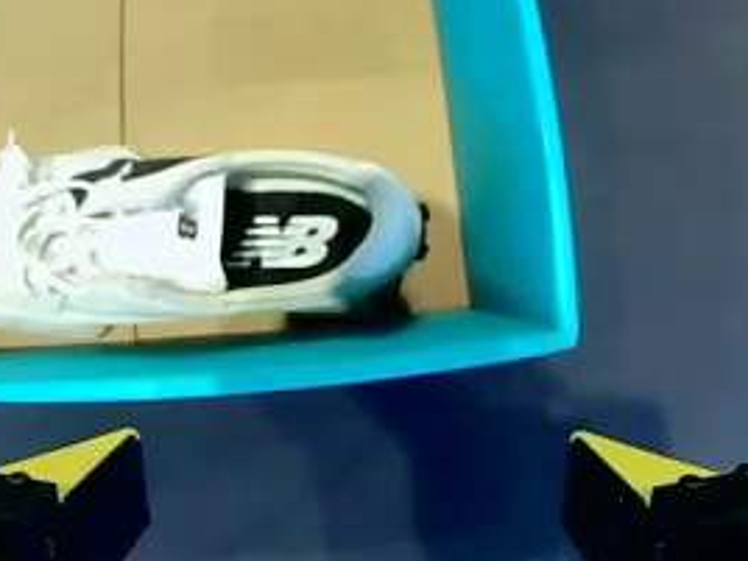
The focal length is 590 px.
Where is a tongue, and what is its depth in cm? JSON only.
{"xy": [171, 241], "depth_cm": 25.1}
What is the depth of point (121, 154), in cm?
30.6
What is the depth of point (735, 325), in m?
0.382
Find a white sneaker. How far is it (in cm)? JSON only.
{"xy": [85, 241], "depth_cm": 25.8}
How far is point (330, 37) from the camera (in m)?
0.368
